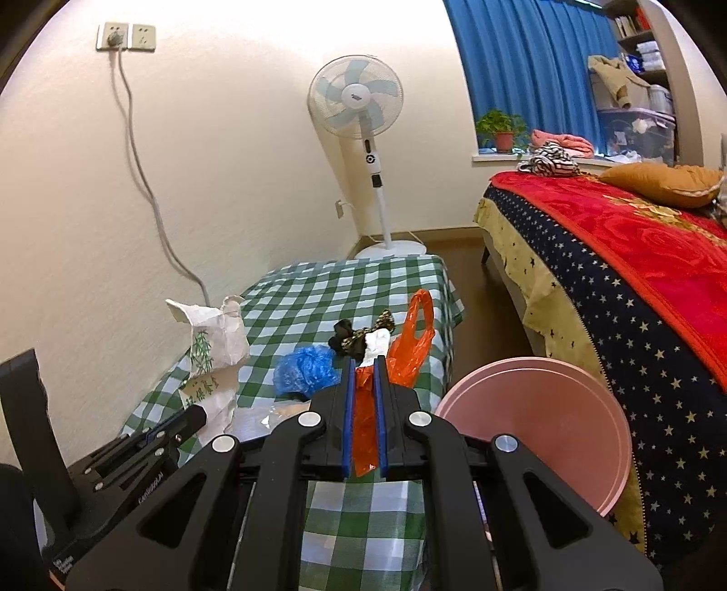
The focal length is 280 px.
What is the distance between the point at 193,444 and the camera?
286 mm

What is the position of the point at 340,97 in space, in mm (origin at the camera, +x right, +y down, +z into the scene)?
(-104, -920, 1030)

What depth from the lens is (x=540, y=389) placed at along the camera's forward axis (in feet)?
1.058

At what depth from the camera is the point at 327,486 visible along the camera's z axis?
229 mm

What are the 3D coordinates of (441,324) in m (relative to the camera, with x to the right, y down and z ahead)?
(0.126, 0.041, 0.433)

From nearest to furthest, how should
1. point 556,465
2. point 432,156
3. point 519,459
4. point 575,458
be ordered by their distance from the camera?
point 519,459
point 575,458
point 556,465
point 432,156

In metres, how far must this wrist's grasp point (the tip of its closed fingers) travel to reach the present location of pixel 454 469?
0.075

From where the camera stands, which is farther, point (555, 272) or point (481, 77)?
point (481, 77)

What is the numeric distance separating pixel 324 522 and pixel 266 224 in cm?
78.6

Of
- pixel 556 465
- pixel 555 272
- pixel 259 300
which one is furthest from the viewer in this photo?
pixel 259 300

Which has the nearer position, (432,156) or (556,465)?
(556,465)

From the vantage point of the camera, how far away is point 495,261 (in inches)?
38.14

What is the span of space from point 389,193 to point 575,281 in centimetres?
136.5

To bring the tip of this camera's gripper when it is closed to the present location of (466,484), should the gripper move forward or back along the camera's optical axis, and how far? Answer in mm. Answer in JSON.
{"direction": "back", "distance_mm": 76}

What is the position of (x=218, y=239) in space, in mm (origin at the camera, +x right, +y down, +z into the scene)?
(-349, -143, 600)

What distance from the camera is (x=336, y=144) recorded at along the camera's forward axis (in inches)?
55.46

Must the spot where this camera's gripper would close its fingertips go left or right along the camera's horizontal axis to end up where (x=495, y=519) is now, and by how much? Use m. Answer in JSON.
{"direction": "right", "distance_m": 0.034}

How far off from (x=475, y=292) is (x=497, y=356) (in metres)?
0.410

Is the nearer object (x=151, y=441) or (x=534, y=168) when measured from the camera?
(x=151, y=441)

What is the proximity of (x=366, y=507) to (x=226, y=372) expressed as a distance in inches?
6.79

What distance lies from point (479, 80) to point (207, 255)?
7.395ft

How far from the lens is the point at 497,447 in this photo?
65 millimetres

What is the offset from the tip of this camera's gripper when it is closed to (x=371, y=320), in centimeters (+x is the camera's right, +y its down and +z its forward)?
(1.4, -0.1, 33.8)

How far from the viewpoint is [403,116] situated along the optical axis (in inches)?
51.36

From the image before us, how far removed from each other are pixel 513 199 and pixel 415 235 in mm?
985

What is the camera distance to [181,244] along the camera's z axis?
0.488m

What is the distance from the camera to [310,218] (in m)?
1.106
